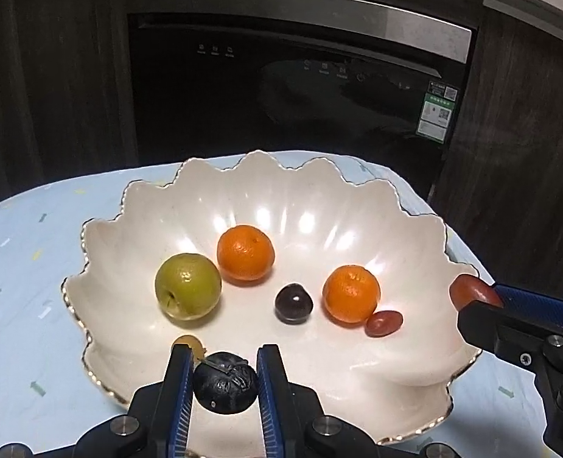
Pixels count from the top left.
The dark fruit at column 224, row 388 has a depth from the camera of 4.0 inches.
Measured from the camera, the closer of the surface at column 55, row 150 and the surface at column 267, row 264 is the surface at column 267, row 264.
From the camera's viewpoint, the farther of the surface at column 262, row 269 and the surface at column 465, row 226 is the surface at column 465, row 226.
